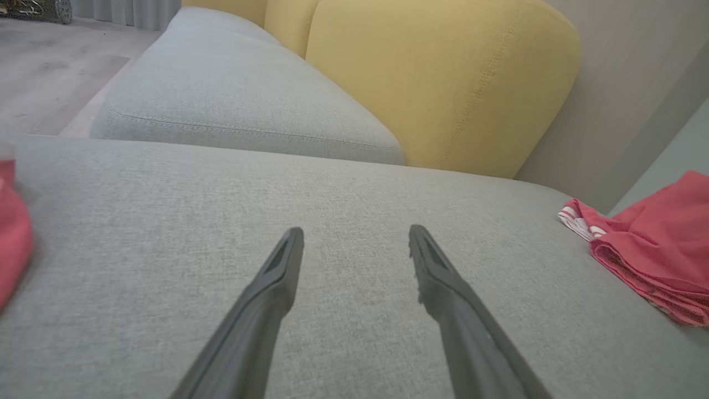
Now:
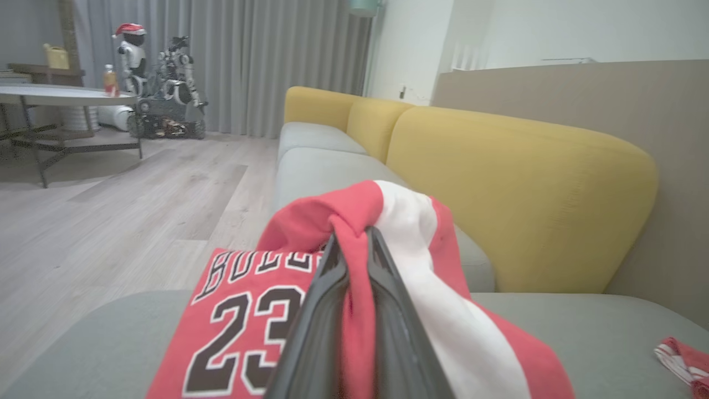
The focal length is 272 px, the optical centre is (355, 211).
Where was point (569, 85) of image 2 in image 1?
out of view
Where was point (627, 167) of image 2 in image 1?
[554, 33]
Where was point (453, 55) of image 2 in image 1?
out of view
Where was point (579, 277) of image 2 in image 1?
[488, 165]
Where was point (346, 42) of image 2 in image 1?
out of view
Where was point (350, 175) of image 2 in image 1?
[247, 50]
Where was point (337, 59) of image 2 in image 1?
out of view
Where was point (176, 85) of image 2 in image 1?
out of view
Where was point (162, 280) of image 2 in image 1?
out of view
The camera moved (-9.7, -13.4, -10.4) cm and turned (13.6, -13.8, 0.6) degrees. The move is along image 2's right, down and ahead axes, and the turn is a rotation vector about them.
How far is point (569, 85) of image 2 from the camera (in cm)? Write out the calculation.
Same point in image 1: out of view, so can't triangulate
Depth: about 88.9 cm
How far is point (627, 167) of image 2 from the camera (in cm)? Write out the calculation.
Same point in image 1: (554, 33)
Lens distortion: too large to triangulate
Depth: about 56.5 cm
